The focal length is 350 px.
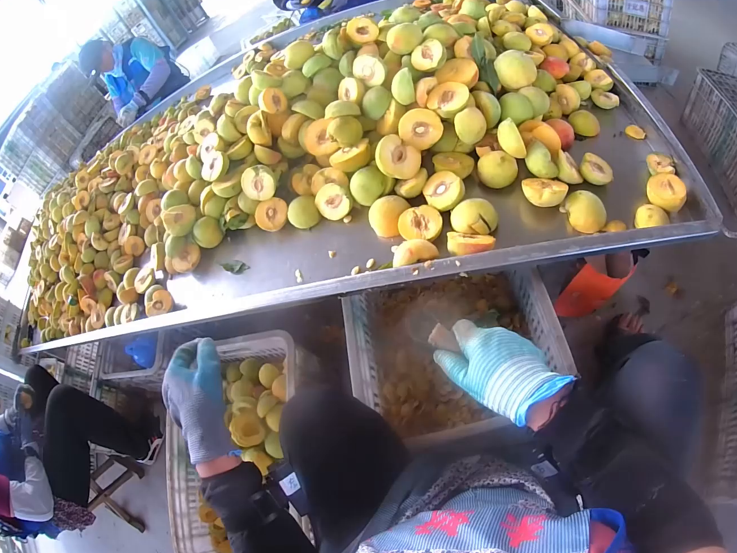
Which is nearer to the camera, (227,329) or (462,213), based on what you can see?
(462,213)

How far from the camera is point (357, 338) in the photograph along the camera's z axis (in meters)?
0.606

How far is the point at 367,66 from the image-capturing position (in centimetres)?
49.2

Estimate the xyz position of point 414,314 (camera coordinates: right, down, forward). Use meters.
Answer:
(0.104, 0.084, 0.775)

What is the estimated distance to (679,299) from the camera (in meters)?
0.614

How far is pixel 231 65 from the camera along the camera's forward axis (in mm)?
1137

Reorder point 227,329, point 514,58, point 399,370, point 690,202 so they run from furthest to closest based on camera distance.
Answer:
point 227,329, point 399,370, point 514,58, point 690,202

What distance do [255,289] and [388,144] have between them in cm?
29.7

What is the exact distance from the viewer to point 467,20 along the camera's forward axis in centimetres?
56.8

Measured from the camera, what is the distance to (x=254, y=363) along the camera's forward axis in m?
0.726

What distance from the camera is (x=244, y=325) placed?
3.059 ft

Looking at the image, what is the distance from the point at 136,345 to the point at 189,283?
34.7 centimetres

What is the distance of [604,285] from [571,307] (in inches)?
5.09

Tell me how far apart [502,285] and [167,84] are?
1884mm

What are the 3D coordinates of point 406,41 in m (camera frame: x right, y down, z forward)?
(0.051, -0.393, 0.480)

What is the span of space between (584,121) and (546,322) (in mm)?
346

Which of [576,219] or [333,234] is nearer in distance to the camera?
[576,219]

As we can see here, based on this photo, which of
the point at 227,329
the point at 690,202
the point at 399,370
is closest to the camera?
the point at 690,202

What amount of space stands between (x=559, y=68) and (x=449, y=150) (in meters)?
0.303

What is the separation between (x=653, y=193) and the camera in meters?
0.347

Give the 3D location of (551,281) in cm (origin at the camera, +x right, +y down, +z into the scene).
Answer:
(29.7, 0.6, 51.3)

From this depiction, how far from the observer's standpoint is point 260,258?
570 mm

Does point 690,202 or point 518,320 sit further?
point 518,320
